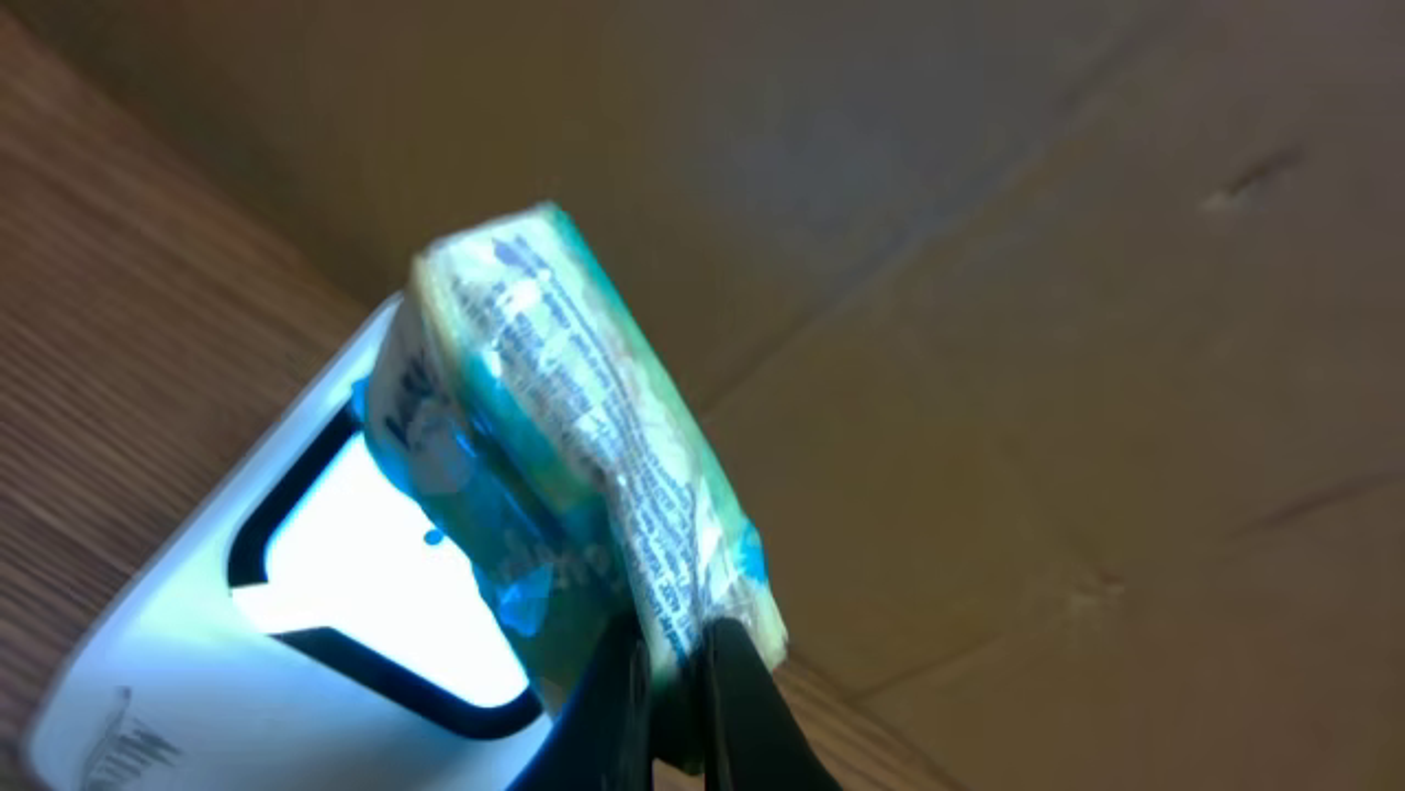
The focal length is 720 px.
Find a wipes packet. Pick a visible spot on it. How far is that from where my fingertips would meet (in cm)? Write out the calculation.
Where the fingertips would meet: pixel (694, 654), depth ≈ 9.5 cm
Wipes packet: pixel (534, 431), depth ≈ 8.8 cm
Forward = object depth - fingertip depth = 8.8 - 9.5 = -0.7 cm
Right of the fingertips ≈ -2.0 cm
Down from the fingertips ≈ -3.0 cm
Distance = √(forward² + right² + down²) = √((-0.7)² + (-2.0)² + (-3.0)²) = 3.7 cm
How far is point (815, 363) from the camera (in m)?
0.235
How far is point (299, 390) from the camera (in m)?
0.234
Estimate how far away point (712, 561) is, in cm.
9.4
